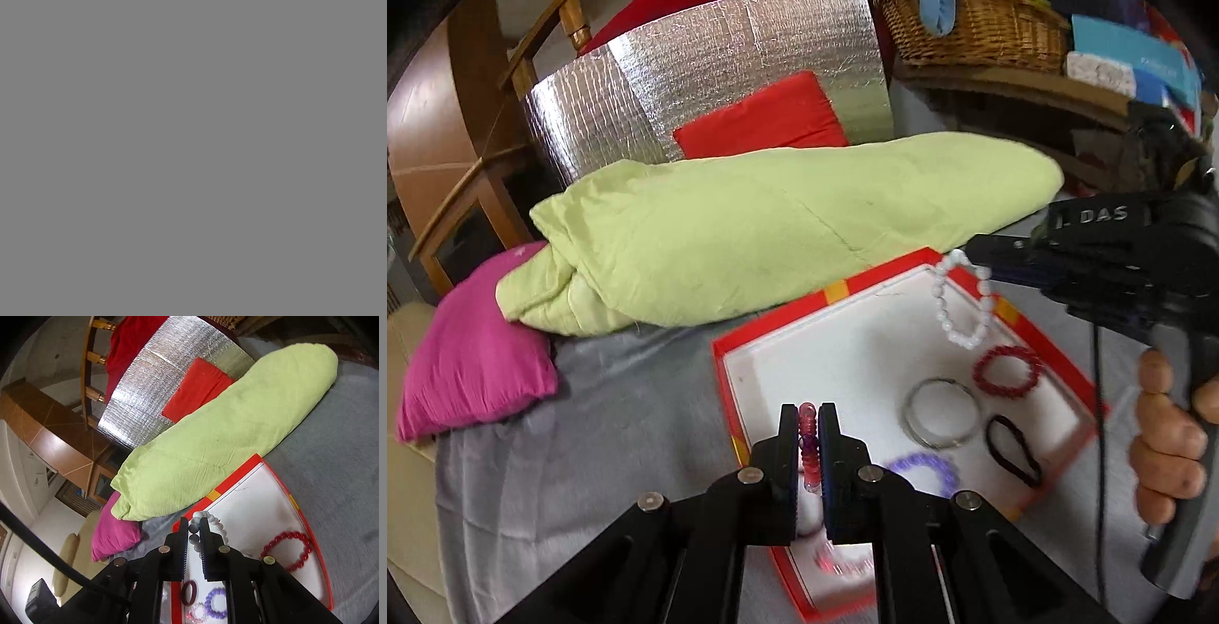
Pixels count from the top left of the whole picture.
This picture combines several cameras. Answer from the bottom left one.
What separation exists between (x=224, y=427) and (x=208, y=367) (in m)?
0.571

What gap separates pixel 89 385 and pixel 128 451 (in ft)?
2.098

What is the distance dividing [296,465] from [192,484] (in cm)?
23.1

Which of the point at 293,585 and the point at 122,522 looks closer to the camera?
the point at 293,585

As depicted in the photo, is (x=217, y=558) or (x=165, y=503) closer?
(x=217, y=558)

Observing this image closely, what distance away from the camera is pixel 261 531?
0.185 meters

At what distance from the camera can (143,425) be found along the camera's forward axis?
85.3 cm

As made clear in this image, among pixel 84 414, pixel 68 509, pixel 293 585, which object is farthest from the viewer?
pixel 68 509

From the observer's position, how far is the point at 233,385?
317mm

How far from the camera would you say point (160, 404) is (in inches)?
30.17

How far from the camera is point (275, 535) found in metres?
0.162

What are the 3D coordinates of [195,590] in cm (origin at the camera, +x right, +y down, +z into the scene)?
(0.6, 20.2, 21.9)

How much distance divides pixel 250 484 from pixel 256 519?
0.229ft

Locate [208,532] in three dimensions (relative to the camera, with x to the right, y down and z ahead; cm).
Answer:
(1.2, 3.6, 10.0)

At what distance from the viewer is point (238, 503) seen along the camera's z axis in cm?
25.2

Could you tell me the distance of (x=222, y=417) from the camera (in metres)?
0.267

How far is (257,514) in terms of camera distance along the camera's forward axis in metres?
0.206
